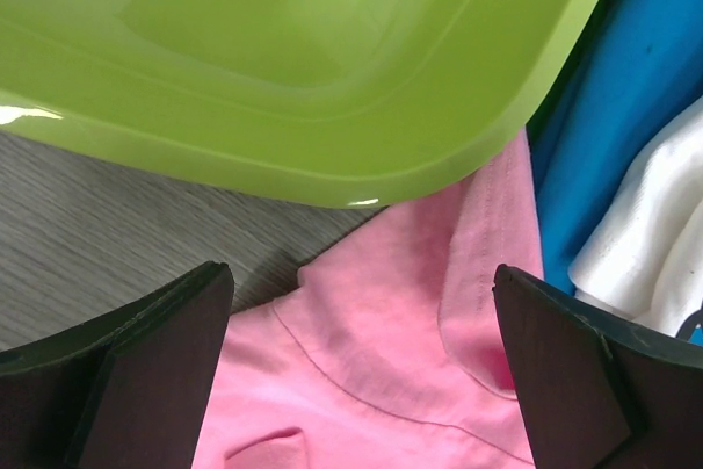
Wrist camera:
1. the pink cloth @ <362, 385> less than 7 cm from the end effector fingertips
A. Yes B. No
B
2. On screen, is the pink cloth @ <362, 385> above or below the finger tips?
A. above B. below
B
